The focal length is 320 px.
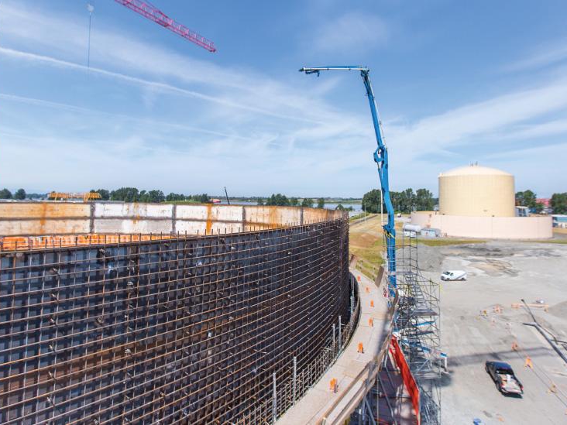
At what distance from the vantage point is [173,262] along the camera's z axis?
392 inches

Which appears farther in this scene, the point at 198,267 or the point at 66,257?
the point at 198,267

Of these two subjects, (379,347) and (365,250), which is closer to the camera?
(379,347)

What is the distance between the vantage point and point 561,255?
166 ft

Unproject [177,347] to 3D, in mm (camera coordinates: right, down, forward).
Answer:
(-3278, 4207, 9871)

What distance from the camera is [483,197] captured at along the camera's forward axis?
6736 centimetres

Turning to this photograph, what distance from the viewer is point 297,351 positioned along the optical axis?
1549cm

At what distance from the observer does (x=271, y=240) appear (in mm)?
13729

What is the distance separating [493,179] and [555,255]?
21637 mm

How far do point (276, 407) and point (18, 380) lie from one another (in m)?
9.50

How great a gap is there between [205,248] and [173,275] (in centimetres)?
144

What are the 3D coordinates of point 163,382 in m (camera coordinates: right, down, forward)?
(-3.54, 5.01, 9.35)

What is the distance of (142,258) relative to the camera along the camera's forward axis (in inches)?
365

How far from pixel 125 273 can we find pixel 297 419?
7.30m

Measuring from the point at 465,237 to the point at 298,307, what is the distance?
62.3 meters

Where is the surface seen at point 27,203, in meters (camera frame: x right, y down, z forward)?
(-20.28, -0.65, 25.13)

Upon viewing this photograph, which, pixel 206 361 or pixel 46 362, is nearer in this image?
pixel 46 362

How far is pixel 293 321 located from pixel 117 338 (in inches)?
336

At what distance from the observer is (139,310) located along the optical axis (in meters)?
9.06

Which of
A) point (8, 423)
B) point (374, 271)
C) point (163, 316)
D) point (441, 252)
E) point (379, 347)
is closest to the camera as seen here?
point (8, 423)

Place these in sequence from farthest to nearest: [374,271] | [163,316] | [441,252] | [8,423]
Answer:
1. [441,252]
2. [374,271]
3. [163,316]
4. [8,423]

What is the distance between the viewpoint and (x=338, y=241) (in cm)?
2251

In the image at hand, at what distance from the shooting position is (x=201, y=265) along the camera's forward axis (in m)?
10.7
